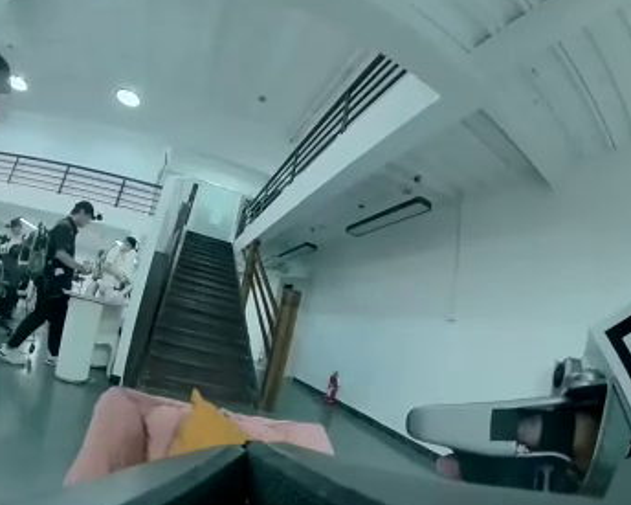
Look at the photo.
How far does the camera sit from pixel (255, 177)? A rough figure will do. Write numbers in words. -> Seven hundred twenty-nine centimetres.
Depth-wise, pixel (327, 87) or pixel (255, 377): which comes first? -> Pixel (255, 377).
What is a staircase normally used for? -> It is used for walking up or down between floors.
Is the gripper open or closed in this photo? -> Can't tell; its jaws aren't clearly visible
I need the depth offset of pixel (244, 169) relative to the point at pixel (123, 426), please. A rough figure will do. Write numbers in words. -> Six hundred seventy-nine centimetres.
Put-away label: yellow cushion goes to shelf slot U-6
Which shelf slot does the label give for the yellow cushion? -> U-6
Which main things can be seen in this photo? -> Staircase, railings, people, pink seat, yellow cushion, ceiling lights
